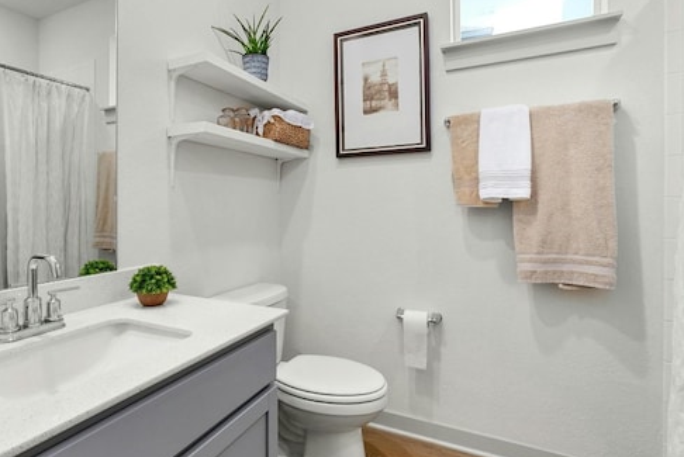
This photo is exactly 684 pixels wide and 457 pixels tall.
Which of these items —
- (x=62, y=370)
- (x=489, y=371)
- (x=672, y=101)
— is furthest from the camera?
(x=489, y=371)

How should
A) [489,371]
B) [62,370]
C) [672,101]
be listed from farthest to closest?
[489,371], [672,101], [62,370]

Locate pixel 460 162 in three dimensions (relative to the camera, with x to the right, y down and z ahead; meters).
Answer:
(0.50, -0.29, 1.83)

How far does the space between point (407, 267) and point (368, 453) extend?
0.86m

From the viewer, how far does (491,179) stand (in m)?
1.73

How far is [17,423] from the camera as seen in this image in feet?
1.80

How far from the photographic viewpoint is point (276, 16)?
2.23 m

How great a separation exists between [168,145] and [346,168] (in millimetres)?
920

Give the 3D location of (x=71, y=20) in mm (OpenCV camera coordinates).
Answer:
(-813, -624, 1144)

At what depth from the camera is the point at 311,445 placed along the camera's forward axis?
1.64m

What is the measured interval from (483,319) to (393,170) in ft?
2.60

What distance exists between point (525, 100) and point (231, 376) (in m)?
1.59

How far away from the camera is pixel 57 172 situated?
113cm

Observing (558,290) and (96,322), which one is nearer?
(96,322)

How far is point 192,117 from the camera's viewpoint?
5.31 feet

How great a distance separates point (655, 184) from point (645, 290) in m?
0.40

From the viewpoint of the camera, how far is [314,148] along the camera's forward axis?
2171 millimetres

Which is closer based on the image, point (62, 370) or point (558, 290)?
point (62, 370)

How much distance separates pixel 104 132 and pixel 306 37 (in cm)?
130

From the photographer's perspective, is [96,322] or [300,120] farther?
[300,120]

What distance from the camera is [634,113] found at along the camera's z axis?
5.45 feet

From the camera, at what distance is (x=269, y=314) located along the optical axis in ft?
3.82

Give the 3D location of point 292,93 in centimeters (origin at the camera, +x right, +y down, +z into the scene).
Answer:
(-28, -74, 223)
